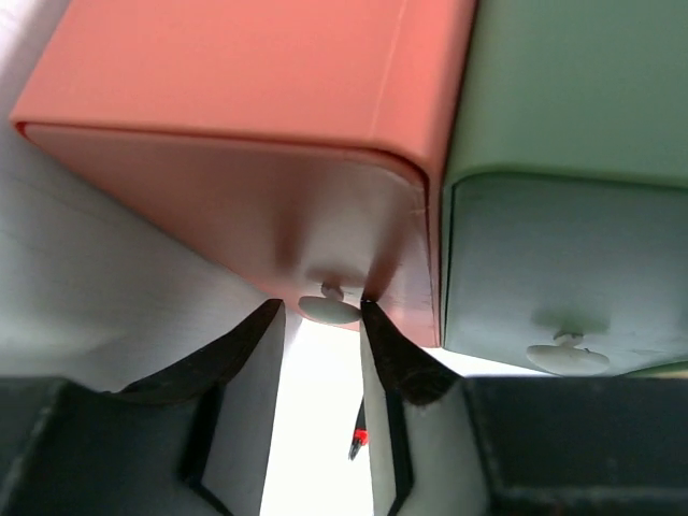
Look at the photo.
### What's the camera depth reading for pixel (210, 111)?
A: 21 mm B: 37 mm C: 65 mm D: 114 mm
C

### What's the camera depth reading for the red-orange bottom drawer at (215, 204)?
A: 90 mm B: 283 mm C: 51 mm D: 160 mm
A

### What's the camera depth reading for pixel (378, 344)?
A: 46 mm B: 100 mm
B

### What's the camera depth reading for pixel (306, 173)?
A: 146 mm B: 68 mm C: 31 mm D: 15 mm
B

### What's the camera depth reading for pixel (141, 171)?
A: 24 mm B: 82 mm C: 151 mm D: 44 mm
B

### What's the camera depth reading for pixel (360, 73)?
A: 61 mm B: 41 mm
A

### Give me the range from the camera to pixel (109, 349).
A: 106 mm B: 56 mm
A

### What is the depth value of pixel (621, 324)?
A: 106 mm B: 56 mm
A

